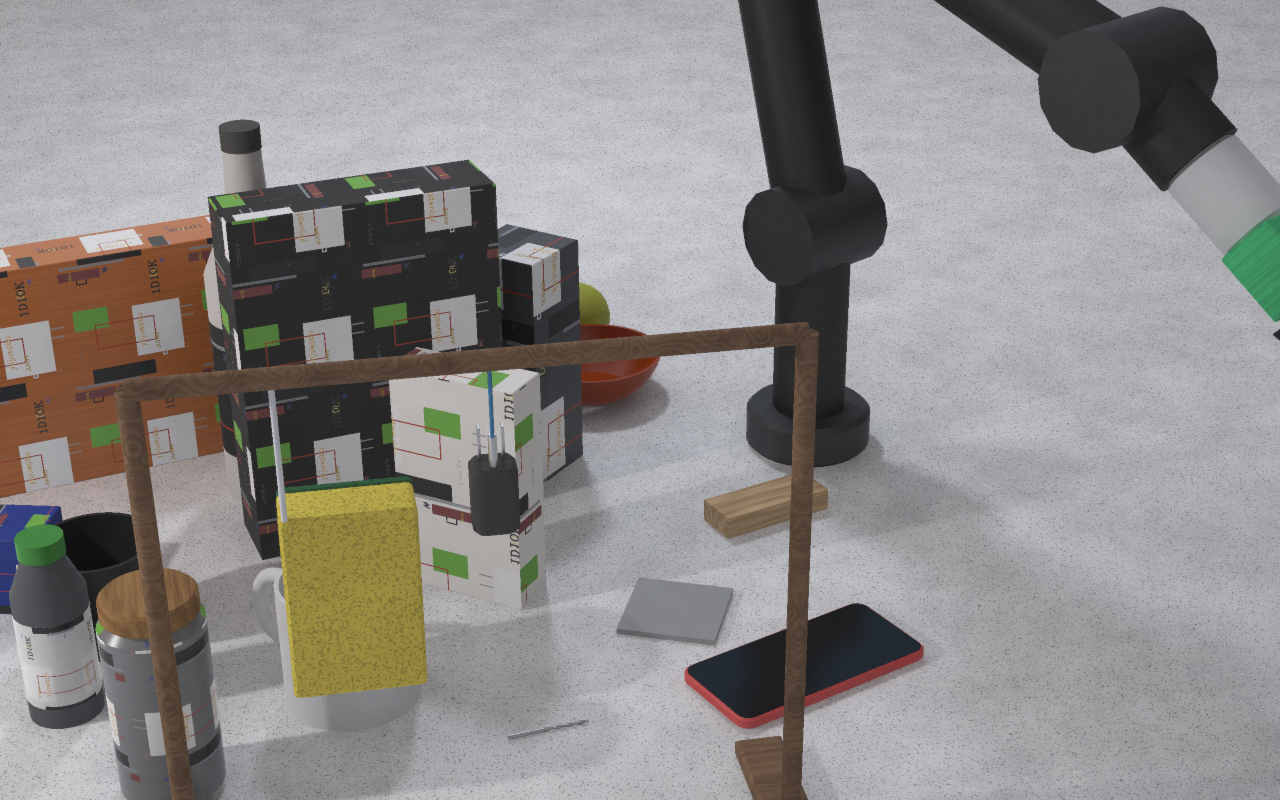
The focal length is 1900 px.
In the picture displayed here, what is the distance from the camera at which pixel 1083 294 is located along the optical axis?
1.875m

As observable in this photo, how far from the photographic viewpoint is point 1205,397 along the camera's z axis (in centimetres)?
166.6

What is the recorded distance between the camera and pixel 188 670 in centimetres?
111.9

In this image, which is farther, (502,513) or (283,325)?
(283,325)

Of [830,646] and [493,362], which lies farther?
[830,646]

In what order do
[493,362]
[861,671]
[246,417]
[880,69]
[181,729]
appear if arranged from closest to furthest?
[493,362] → [181,729] → [861,671] → [246,417] → [880,69]

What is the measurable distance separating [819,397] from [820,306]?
3.18 inches

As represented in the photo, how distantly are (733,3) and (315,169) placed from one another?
92.5 centimetres

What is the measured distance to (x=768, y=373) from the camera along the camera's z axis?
1.716 metres

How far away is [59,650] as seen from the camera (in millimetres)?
1211

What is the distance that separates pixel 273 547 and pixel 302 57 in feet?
4.525

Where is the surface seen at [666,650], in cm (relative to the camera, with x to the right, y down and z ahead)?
(1.8, 17.4, 131.4)

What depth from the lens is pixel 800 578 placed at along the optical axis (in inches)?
41.48

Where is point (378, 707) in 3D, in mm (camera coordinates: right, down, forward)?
(-170, 200, 1230)

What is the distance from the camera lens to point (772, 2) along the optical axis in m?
1.440

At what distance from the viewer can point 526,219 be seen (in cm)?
207.4

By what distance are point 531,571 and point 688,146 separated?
1.035 metres

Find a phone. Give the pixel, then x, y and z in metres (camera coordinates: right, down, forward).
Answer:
(832, 664), at (0.130, 0.179, 1.282)
